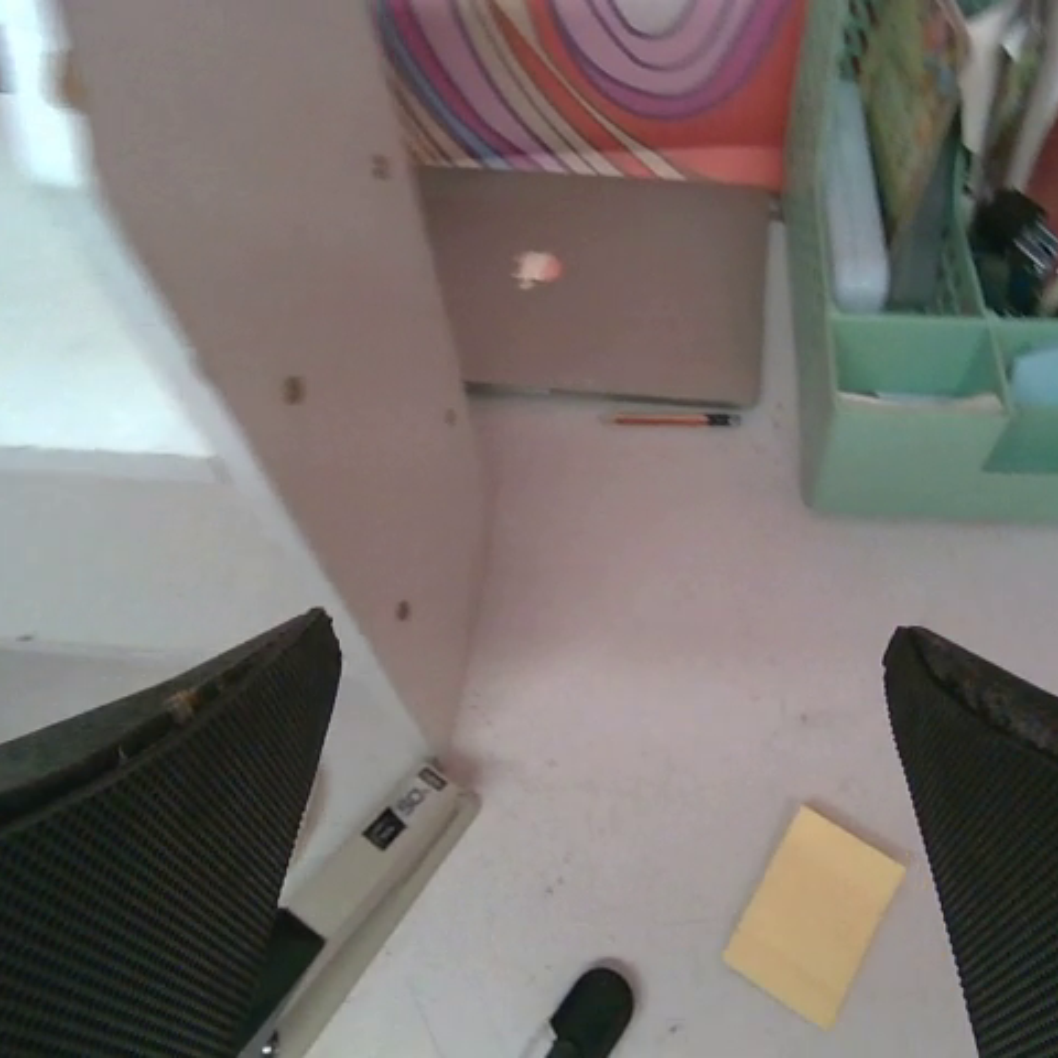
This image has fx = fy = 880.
If you measured the yellow sticky note with a tape, what would you get along its longest side? Tell me briefly. -> Judging from the image, the yellow sticky note is about 2.9 inches long.
What would you say the width of the yellow sticky note is? Tell me briefly. -> The span of the yellow sticky note from edge to edge is 2.0 inches.
what depth is the yellow sticky note at
Tell me briefly. -> In this image, the depth of the yellow sticky note is roughly 14.8 inches.
